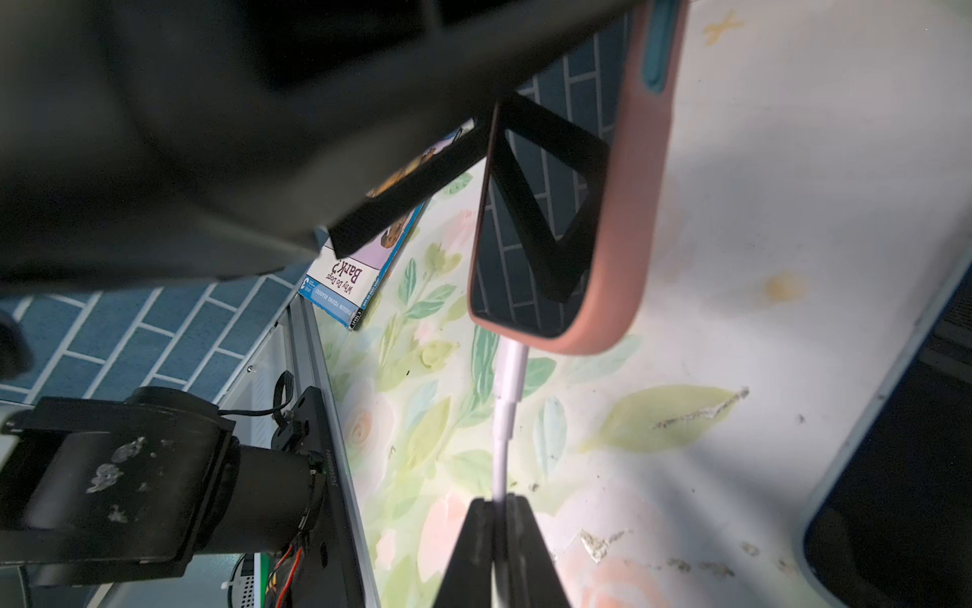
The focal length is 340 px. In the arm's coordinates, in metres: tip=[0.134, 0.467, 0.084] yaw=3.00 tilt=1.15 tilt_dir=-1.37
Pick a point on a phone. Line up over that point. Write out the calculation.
Phone: pixel (882, 545)
Where the gripper would land: (596, 526)
Gap right in the picture: about 0.084 m
Gap up in the picture: about -0.006 m
Picture right, in the arm's axes = (cos(yaw), sin(yaw)) = (cos(3.00), sin(3.00)) = (-0.990, 0.141)
Picture up, in the arm's axes = (-sin(yaw), cos(yaw)) = (-0.141, -0.990)
Move = gap right * picture right + gap up * picture up = 0.084 * (-0.990, 0.141) + (-0.006) * (-0.141, -0.990) = (-0.082, 0.018) m
Target = tip + move = (0.134, 0.467) + (-0.082, 0.018) = (0.052, 0.485) m
Distance to move = sqrt((-0.082)^2 + 0.018^2) = 0.084 m
Lined up before the move (within 0.02 m)? 0.084 >= 0.02, so no
